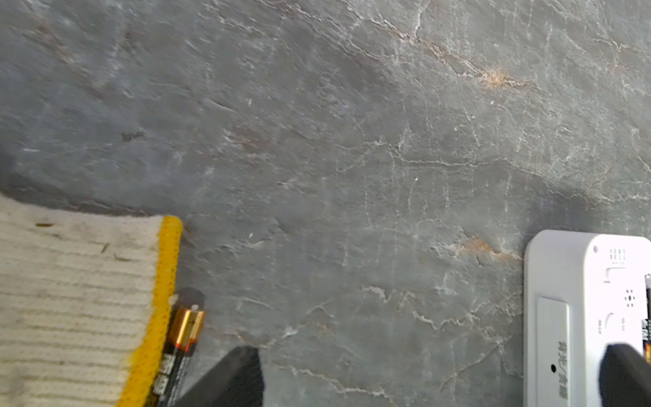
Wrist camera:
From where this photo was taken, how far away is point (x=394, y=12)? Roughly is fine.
8 inches
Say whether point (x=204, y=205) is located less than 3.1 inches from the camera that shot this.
Nope
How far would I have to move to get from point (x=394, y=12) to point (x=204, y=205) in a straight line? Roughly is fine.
5 inches
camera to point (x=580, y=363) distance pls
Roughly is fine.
8 inches
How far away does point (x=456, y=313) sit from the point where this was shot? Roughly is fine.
9 inches
